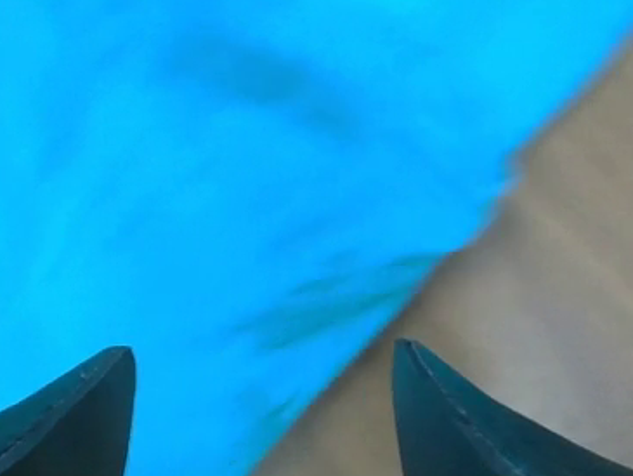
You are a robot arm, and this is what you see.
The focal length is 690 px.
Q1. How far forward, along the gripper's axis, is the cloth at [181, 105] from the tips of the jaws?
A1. 12.3 cm.

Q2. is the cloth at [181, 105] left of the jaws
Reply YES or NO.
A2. YES.

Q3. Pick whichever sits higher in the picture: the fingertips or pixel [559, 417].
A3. The fingertips.

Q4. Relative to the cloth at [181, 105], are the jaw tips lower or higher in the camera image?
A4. Lower.

